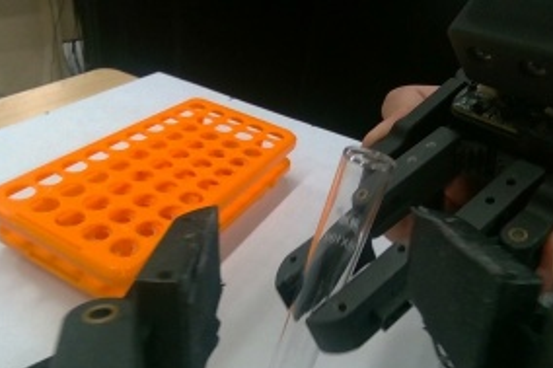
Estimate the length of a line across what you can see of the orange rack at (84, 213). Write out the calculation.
Actual size ≈ 24.7 cm
Opposite edges: (25, 256), (290, 134)
Size in pixels = √((290 - 25)² + (256 - 134)²) = 292 px
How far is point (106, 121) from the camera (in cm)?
47.7
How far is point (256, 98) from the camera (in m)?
1.25
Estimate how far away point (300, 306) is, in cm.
13.2
